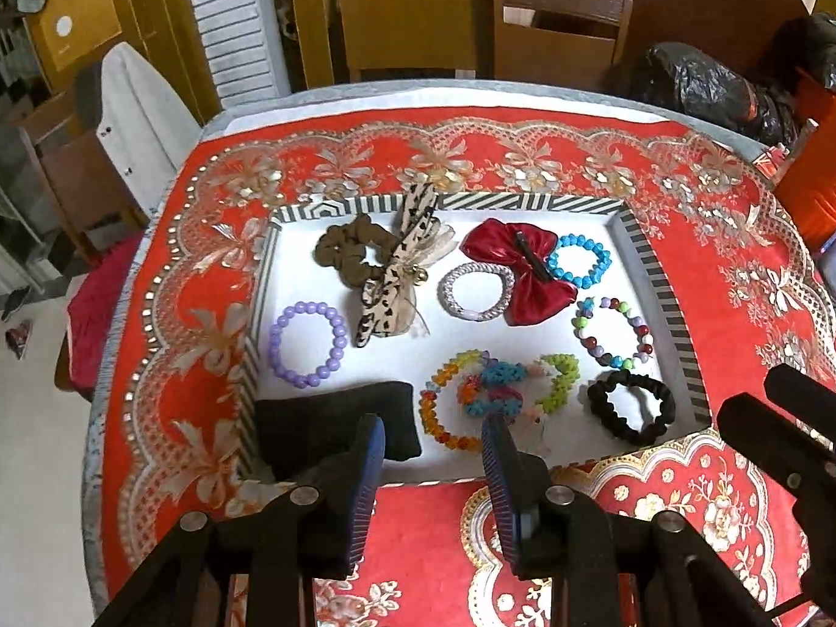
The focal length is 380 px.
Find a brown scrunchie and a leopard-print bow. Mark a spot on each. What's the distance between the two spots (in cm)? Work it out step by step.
Brown scrunchie: at (340, 250), depth ~ 30.3 cm
Leopard-print bow: at (388, 300), depth ~ 27.3 cm
Offset across the image ~ 6.3 cm
Depth offset = 30.3 - 27.3 = 3.0 cm
Straight-line distance = sqrt(offset across the image**2 + depth offset**2) = sqrt(6.3**2 + 3.0**2) = 7.0 cm
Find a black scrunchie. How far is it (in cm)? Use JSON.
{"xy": [601, 407], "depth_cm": 25.2}
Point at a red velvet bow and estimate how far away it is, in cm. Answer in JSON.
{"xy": [537, 300], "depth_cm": 29.0}
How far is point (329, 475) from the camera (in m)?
0.09
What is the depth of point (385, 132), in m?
0.42
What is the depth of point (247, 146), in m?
0.41
